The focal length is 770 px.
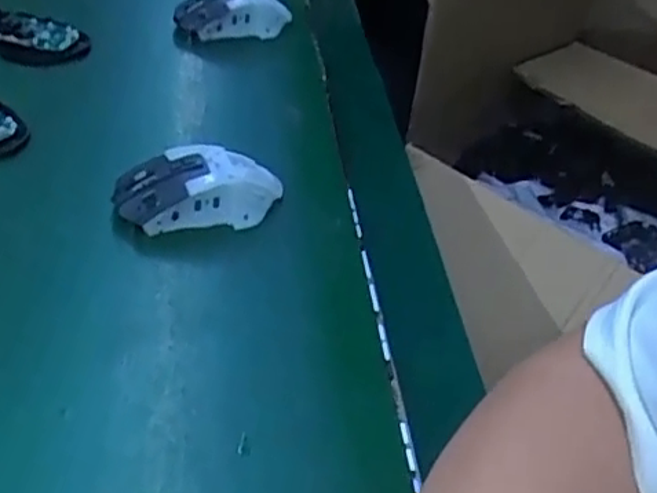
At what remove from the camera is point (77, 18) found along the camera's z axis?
0.726m

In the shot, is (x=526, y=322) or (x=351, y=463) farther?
(x=526, y=322)

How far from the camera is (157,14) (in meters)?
0.722

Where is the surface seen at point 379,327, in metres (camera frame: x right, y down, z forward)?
(0.031, 0.049, 0.474)

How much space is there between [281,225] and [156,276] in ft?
0.312

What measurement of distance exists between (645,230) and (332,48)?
0.378 m

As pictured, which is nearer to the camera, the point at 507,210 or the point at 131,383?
the point at 131,383

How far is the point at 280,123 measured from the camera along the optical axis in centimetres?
64.3

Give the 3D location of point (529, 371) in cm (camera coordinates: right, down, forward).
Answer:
(9.4, 5.9, 37.1)

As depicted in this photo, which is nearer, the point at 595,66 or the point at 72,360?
the point at 72,360

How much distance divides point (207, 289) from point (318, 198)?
0.123 metres

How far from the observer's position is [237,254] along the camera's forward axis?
50.0 centimetres

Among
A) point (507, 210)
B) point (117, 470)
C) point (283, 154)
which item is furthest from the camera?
point (507, 210)

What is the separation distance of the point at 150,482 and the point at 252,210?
0.676 ft

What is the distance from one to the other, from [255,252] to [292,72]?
25.2 cm

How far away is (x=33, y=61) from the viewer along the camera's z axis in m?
0.661

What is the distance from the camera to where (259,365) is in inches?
17.10

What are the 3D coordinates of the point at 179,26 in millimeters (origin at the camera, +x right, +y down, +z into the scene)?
(-137, -203, 705)

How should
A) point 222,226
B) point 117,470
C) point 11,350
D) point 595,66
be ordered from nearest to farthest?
1. point 117,470
2. point 11,350
3. point 222,226
4. point 595,66

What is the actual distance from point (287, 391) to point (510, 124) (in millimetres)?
571

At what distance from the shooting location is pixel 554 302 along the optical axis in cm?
65.2

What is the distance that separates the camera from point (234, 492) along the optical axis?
375 millimetres

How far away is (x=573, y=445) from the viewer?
0.324 metres
